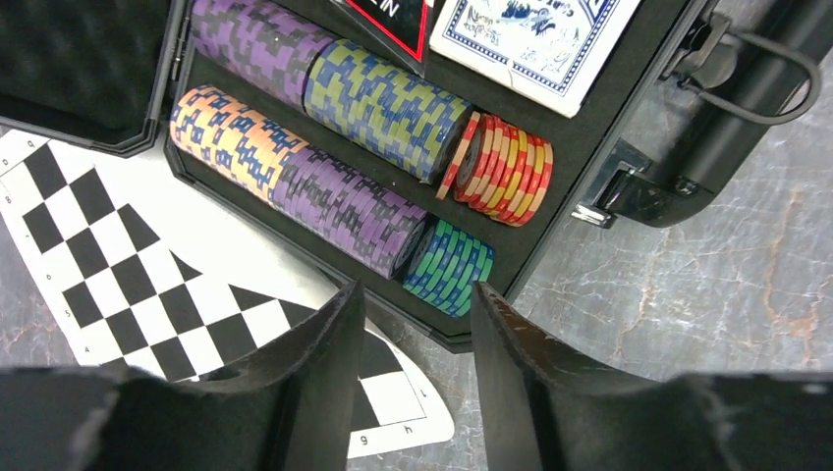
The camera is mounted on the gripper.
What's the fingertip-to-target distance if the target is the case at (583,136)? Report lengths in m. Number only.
0.090

